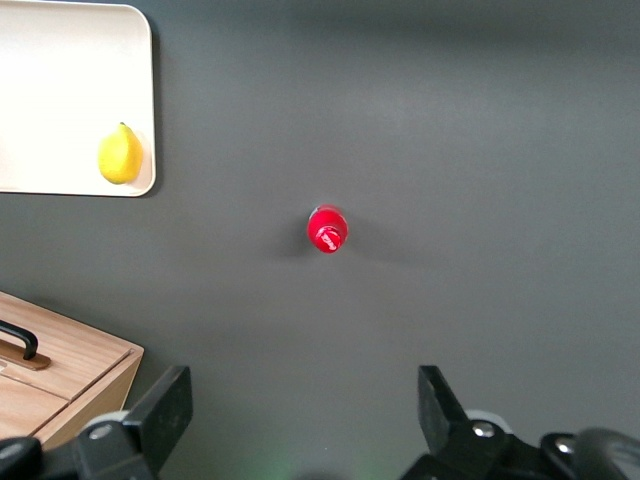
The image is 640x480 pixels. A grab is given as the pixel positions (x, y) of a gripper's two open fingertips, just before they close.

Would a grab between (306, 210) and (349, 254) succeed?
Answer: Yes

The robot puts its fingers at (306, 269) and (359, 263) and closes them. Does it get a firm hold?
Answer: No

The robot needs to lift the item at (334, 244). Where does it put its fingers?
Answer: [[299, 235], [352, 225]]

